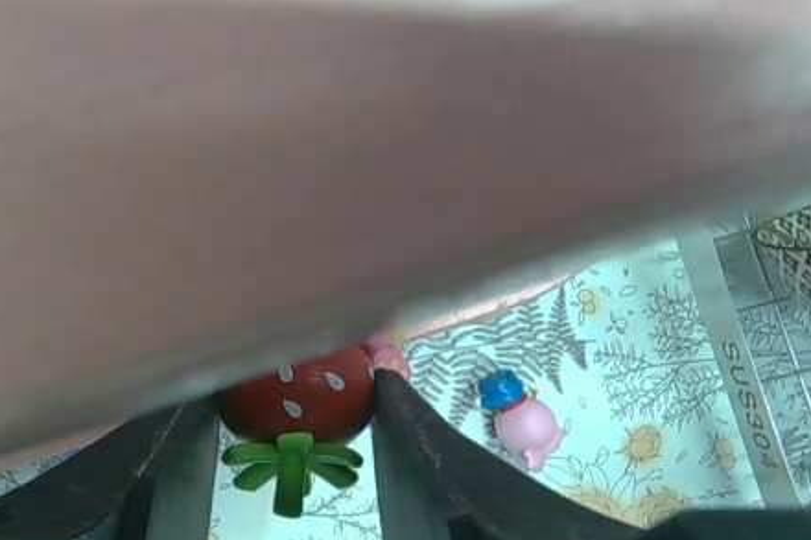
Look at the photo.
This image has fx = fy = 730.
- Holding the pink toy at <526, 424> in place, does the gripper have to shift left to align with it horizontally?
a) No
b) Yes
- a
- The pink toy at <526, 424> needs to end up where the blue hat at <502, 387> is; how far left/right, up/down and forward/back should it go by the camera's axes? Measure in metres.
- Left 0.010 m, then up 0.018 m, then forward 0.006 m
